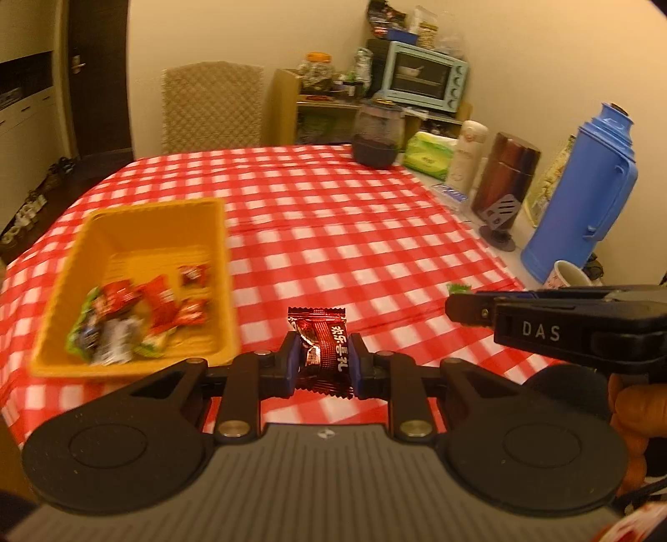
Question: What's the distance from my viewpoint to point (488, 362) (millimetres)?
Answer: Estimated at 334 millimetres.

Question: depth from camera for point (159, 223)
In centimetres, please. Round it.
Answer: Around 40 centimetres.

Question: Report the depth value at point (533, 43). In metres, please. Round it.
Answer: Looks like 0.82 metres.

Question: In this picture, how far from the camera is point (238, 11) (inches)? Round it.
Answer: 41 inches from the camera.

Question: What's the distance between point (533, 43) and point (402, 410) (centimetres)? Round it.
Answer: Best guess: 147 centimetres.

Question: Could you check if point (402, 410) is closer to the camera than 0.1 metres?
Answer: Yes.

